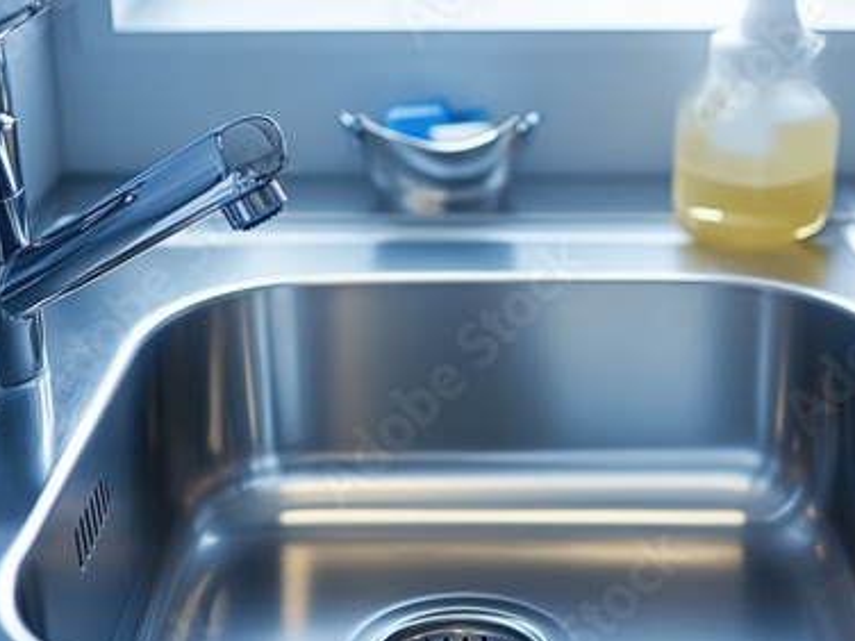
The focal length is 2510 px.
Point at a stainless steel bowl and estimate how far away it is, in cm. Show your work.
Pixel: (440, 164)
Opposite edges: (367, 162), (510, 169)
Size in pixels = sqrt((510 - 367)^2 + (169 - 162)^2) = 143 px
Real size: about 8.2 cm
Depth = focal length * real size / size in pixels = 2510 * 8.2 / 143 = 143.9 cm
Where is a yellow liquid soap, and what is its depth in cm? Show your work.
Pixel: (756, 185)
Opposite edges: (676, 201), (833, 171)
Size in pixels = sqrt((833 - 676)^2 + (201 - 171)^2) = 160 px
Real size: about 8.8 cm
Depth = focal length * real size / size in pixels = 2510 * 8.8 / 160 = 138.1 cm
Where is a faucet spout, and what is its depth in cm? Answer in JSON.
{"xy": [153, 212], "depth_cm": 115.6}
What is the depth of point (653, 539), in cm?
134.0
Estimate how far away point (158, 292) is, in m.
1.35
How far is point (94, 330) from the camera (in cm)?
129.9
